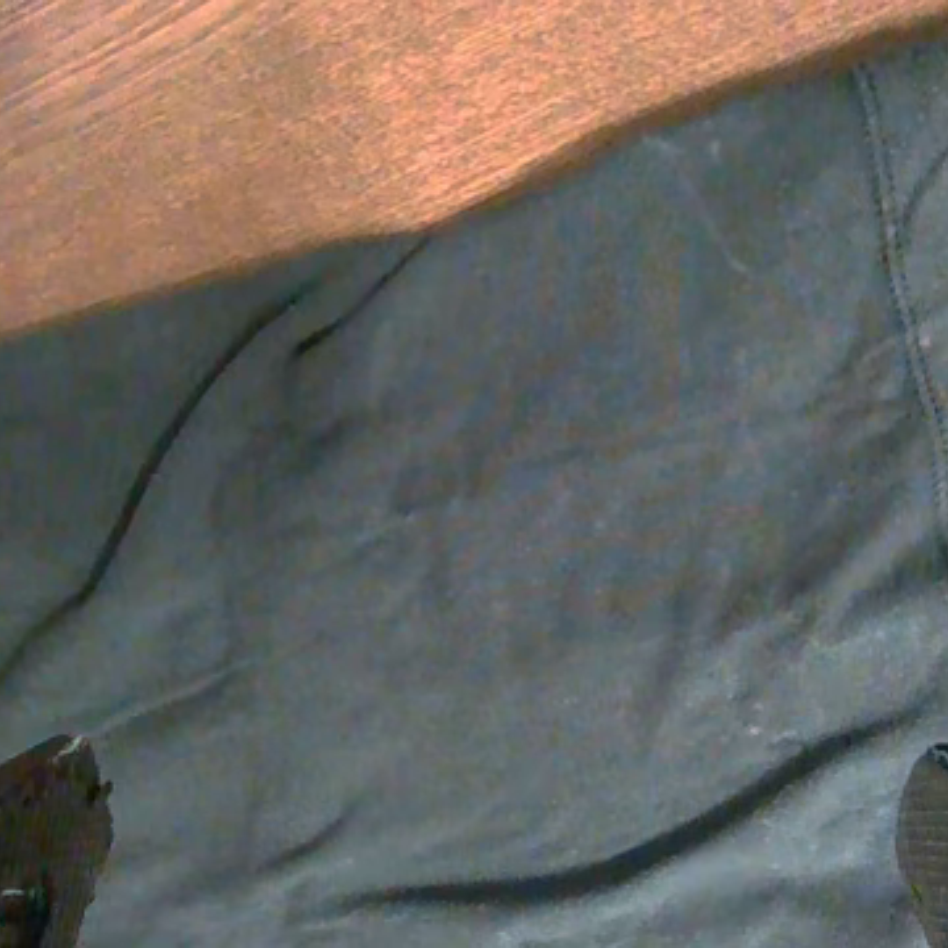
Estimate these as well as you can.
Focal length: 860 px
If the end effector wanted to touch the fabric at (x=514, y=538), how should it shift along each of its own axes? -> 2 mm to the right / 47 mm down / 141 mm forward
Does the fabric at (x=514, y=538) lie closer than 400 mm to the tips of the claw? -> Yes
